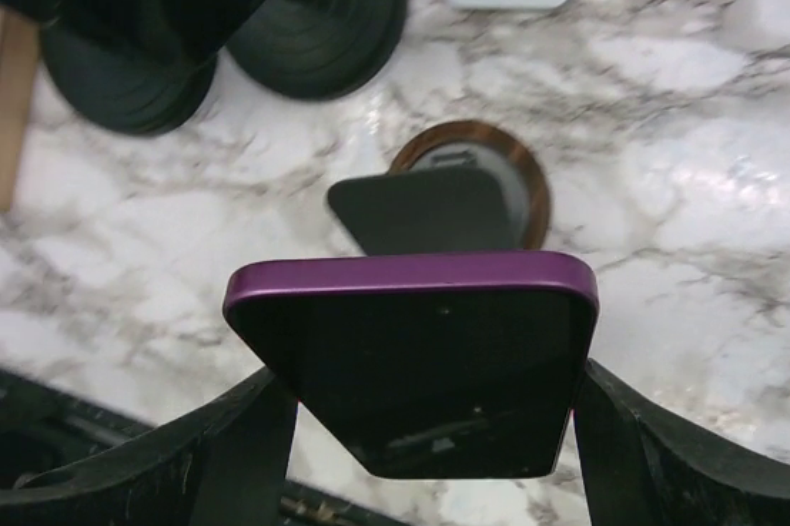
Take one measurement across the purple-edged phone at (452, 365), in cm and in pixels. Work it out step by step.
Physical size: about 7.2 cm
Edge pixels: (269, 367), (586, 364)
Apparent size = sqrt((586 - 269)^2 + (367 - 364)^2) = 317 px
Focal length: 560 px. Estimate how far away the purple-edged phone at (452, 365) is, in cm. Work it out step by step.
Distance = focal length * physical size / apparent size = 560 * 7.2 / 317 = 12.7 cm
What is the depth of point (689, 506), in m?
0.07
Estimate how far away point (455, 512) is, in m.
0.34
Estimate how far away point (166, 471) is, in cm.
8.2
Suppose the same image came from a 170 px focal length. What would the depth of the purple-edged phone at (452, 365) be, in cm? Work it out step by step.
Distance = focal length * physical size / apparent size = 170 * 7.2 / 317 = 3.9 cm
